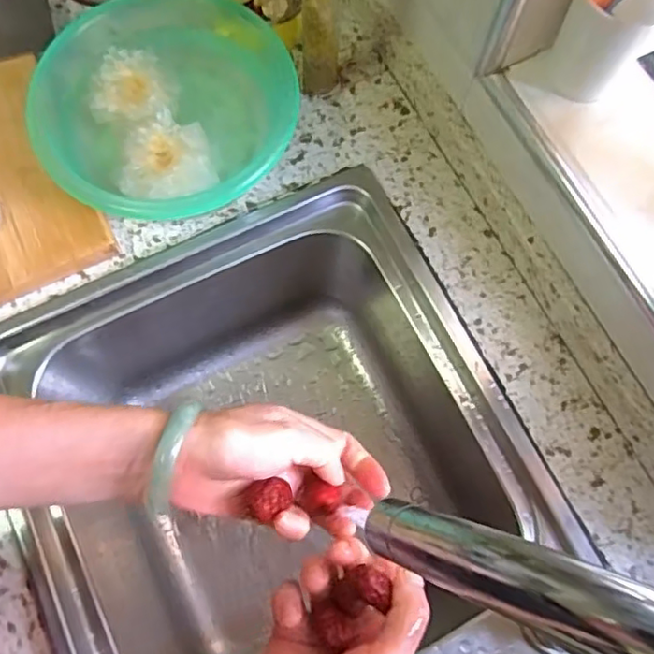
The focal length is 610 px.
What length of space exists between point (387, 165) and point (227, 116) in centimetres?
15.9

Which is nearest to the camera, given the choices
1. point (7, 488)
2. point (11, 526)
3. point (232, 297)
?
point (7, 488)

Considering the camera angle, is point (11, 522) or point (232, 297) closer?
point (11, 522)

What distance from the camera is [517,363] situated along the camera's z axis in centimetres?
52.4

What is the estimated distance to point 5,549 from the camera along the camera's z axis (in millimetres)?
479

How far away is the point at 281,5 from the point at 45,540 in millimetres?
486

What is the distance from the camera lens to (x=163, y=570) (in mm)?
628

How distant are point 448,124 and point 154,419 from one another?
38.0 centimetres

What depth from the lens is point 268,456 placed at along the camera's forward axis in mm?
344

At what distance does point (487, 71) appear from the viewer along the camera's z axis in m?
0.482

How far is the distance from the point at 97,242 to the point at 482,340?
0.345 metres

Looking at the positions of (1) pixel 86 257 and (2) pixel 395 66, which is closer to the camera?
(1) pixel 86 257

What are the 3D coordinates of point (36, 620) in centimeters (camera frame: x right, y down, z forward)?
(-22.1, 22.3, 46.5)

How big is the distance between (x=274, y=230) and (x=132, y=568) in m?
0.338

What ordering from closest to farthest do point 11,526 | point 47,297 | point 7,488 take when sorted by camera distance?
point 7,488, point 11,526, point 47,297

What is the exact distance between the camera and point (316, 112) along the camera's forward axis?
59.3cm

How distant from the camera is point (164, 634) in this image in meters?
0.573

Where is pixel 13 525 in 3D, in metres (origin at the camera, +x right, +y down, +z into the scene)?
(-0.249, 0.157, 0.484)

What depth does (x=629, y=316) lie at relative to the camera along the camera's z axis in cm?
46.4

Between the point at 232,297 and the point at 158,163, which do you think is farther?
the point at 232,297

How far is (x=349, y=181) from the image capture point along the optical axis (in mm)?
567

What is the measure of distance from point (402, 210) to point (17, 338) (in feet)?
1.185

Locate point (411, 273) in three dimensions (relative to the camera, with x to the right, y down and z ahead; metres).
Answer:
(0.077, -0.049, 0.555)
